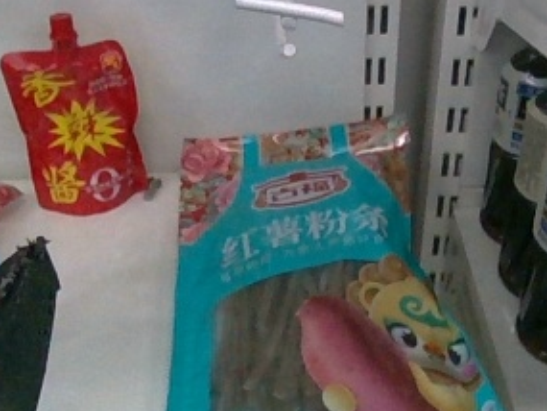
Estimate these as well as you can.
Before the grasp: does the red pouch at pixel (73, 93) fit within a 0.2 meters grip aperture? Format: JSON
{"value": true}
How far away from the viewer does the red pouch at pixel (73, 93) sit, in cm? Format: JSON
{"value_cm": 60.3}
